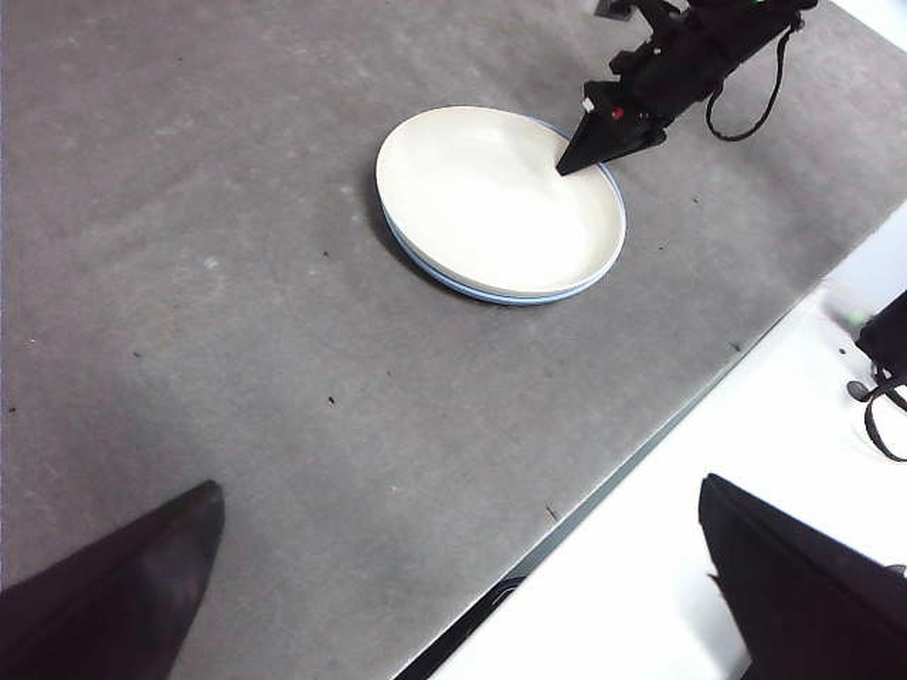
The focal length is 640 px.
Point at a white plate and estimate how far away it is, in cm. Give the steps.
Location: (488, 197)
Edges: (374, 176), (624, 238)
Size in the image = √((624 − 374)² + (238 − 176)²) = 258 px
Real size ≈ 20.2 cm
Distance from the camera = focal length × real size ÷ size in the image = 640 × 20.2 ÷ 258 = 50.1 cm
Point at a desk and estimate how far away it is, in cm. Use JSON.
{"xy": [214, 285], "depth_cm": 44.7}
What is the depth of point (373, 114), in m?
0.576
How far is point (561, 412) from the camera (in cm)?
45.0
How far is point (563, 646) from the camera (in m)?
0.366
